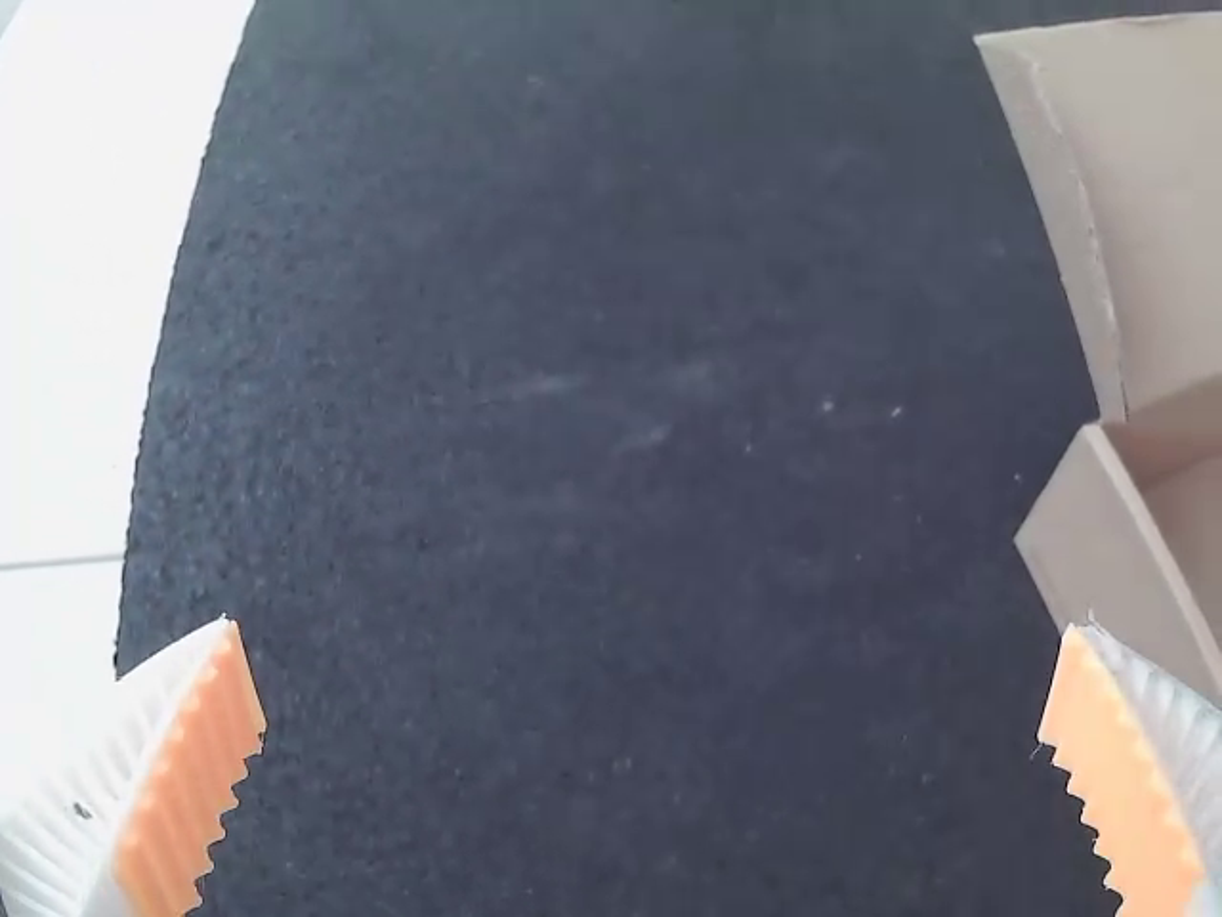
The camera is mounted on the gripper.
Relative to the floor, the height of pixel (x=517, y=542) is 0.0 cm.
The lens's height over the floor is 34.7 cm.
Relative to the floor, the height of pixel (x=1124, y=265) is 11.2 cm.
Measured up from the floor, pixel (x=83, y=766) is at 25.3 cm.
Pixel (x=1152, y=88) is 14.1 cm above the floor.
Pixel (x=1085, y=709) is 22.9 cm above the floor.
